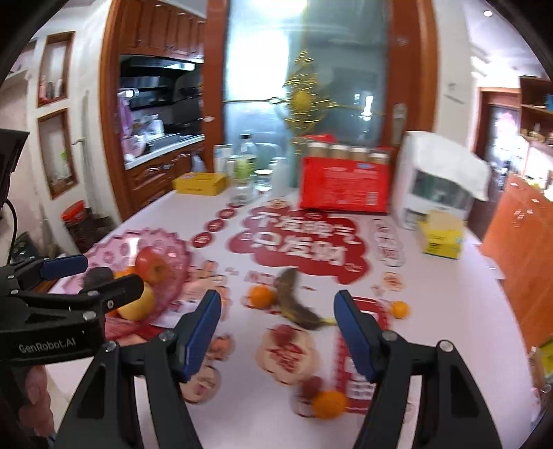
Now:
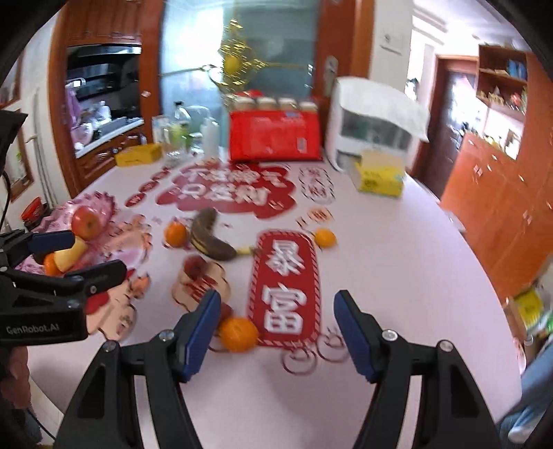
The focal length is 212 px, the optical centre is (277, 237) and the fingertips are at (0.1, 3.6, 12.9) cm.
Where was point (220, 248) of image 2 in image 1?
[306, 315]
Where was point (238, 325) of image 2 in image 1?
[326, 394]
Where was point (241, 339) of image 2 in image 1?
[328, 406]
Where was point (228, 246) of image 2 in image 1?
[313, 313]
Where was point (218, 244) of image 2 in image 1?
[304, 310]
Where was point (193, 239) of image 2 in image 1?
[279, 303]
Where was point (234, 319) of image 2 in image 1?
[323, 389]
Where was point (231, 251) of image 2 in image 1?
[316, 319]
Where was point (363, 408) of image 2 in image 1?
out of view
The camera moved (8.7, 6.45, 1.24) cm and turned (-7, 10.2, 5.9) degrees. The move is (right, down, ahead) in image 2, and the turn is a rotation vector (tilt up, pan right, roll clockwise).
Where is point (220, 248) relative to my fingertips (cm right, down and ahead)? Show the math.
Match in image 1: (306, 315)
Lens distortion: too large to triangulate
Depth: about 29.9 cm
Right of the camera: about -8.3 cm
Down from the camera: about 1.5 cm
From the fingertips = (right, down, depth) - fingertips = (-8.3, 1.5, 29.9) - (0.1, 3.6, 12.9) = (-8.4, -2.1, 17.0) cm
Would closing now pinch that exact spot? no
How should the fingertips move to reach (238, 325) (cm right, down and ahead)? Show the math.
Match in image 1: (326, 394)
Lens distortion: too large to triangulate
Depth: about 20.1 cm
Right of the camera: about -3.9 cm
Down from the camera: about 9.0 cm
From the fingertips = (right, down, depth) - fingertips = (-3.9, 9.0, 20.1) - (0.1, 3.6, 12.9) = (-4.0, 5.4, 7.2) cm
Would closing now pinch that exact spot? no
